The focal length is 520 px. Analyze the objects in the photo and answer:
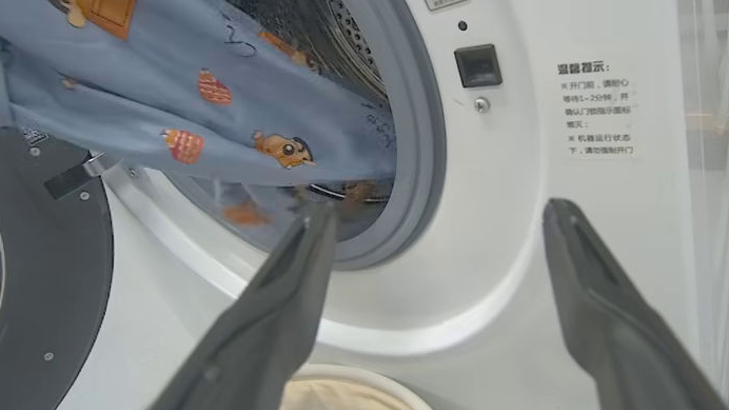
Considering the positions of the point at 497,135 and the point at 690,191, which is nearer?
the point at 690,191

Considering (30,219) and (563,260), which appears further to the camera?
(30,219)

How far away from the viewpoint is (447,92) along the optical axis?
28.4cm

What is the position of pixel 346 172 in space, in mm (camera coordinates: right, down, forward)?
(-12, -22, 356)

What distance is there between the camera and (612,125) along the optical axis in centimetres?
21.9

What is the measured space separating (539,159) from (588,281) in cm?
20.4

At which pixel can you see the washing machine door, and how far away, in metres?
(44,354), 0.534 metres

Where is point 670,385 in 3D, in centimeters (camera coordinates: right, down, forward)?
(3.9, 2.3, 6.4)

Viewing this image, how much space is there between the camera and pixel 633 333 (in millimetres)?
70

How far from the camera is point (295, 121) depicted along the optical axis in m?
0.34

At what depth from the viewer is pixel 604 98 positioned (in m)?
0.21

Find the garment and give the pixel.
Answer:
(117,47)

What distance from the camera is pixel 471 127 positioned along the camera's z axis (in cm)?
29.0

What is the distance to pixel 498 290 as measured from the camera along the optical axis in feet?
1.16

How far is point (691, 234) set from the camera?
0.23m

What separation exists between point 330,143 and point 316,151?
0.01 m

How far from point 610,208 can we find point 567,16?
10.1 cm

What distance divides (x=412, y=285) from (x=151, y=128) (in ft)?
0.73
